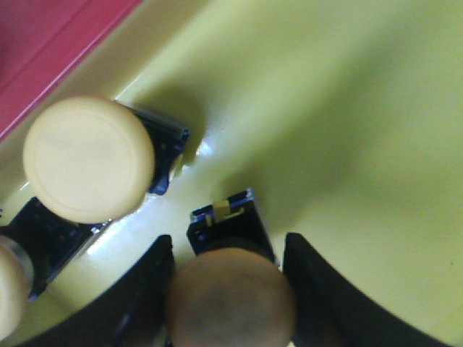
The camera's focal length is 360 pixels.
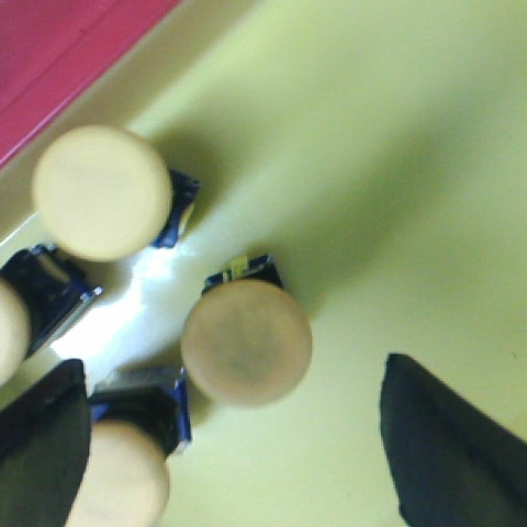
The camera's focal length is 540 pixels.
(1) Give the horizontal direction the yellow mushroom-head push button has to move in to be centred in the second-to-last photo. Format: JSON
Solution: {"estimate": "right"}
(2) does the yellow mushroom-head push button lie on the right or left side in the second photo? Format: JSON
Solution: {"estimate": "left"}
